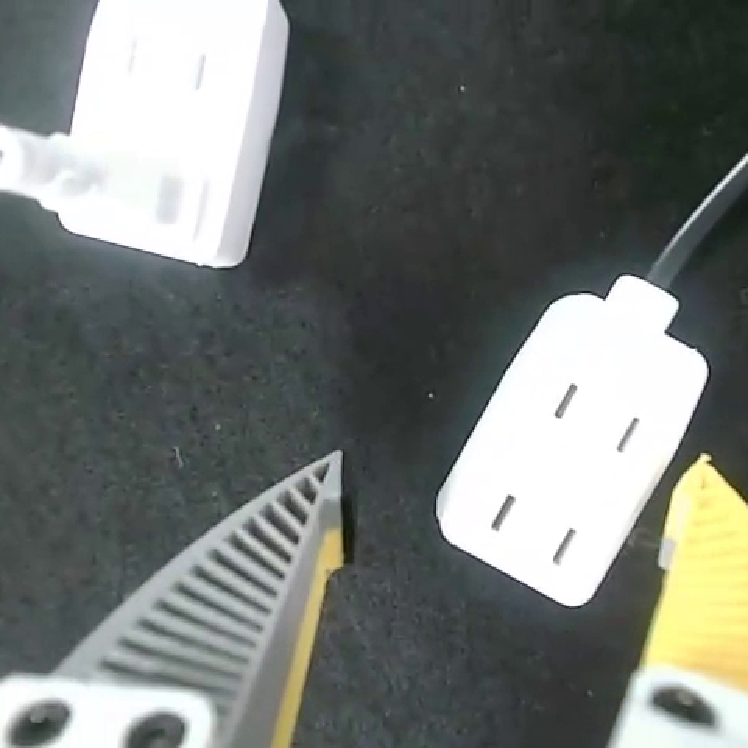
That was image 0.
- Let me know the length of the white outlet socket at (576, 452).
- The longest side of the white outlet socket at (576, 452) is approximately 5.5 centimetres.
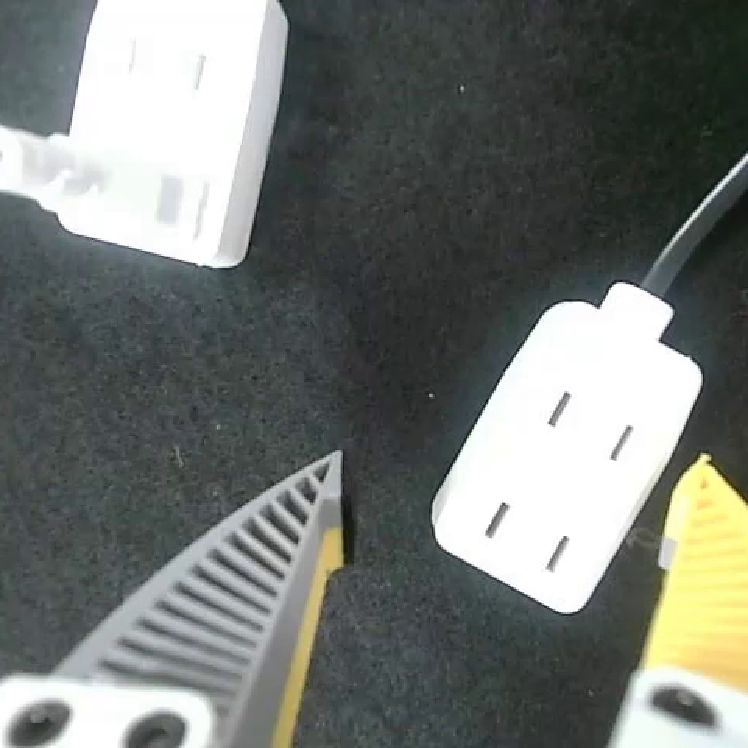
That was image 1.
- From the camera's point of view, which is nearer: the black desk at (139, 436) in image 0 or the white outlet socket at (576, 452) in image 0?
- Between the black desk at (139, 436) in image 0 and the white outlet socket at (576, 452) in image 0, the one that comes first in depth is the white outlet socket.
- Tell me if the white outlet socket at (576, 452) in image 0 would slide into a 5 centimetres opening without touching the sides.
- Yes.
